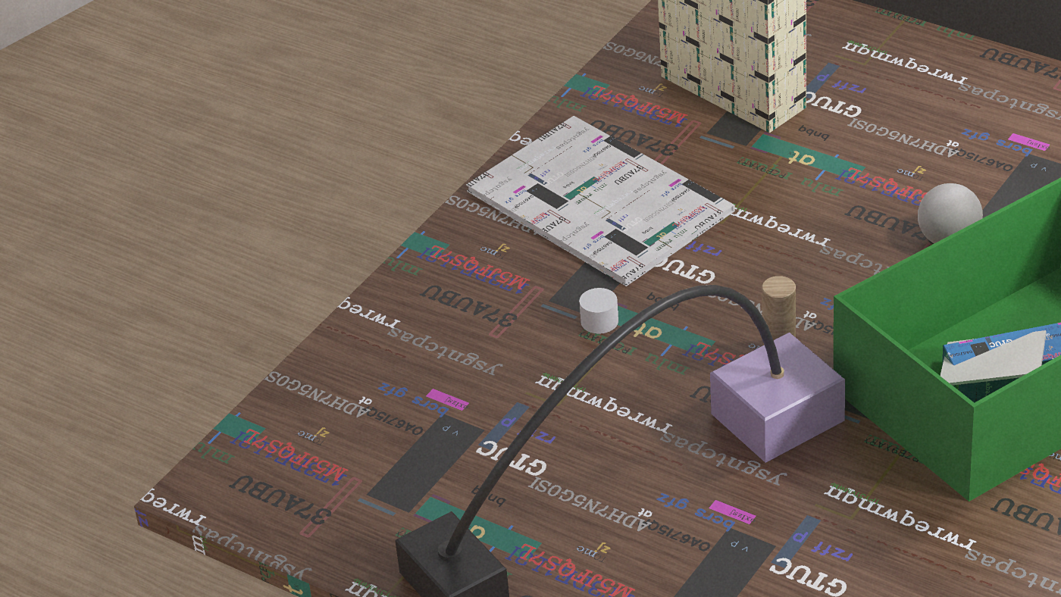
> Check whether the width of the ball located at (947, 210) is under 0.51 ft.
Yes
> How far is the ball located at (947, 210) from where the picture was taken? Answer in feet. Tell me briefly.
Looking through the camera, the ball located at (947, 210) is about 9.2 ft away.
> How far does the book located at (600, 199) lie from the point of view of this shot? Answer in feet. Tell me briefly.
The book located at (600, 199) is at a depth of 9.6 ft.
